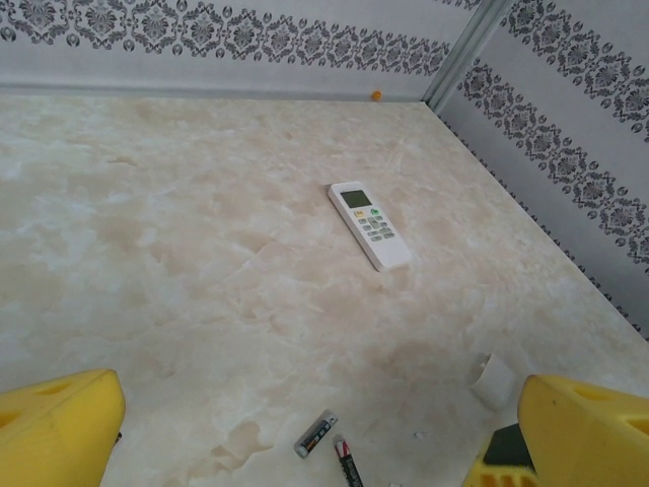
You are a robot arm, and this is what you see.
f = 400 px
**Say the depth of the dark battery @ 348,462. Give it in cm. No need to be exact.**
31 centimeters

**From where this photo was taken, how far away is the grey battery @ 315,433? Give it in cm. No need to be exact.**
31 centimeters

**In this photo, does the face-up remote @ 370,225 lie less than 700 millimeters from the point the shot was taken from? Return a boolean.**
True

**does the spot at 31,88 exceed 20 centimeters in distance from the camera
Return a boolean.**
True

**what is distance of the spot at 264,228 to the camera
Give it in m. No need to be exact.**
0.44 meters

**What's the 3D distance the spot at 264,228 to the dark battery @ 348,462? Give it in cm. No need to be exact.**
24 centimeters

